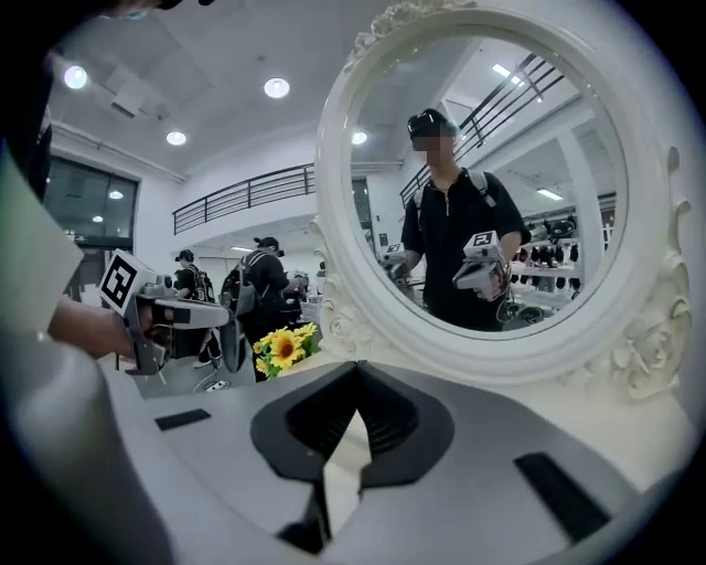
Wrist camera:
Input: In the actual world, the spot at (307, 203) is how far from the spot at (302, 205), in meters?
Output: About 0.114 m, straight-line.
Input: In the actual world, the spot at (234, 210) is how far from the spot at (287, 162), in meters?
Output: About 1.772 m, straight-line.
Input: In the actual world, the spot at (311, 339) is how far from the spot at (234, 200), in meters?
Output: About 4.784 m, straight-line.
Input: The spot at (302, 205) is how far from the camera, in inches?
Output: Its depth is about 140.2 in.
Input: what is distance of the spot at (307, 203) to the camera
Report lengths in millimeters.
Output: Depth: 3559 mm.
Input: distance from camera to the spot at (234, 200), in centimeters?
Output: Approximately 343.5 cm.
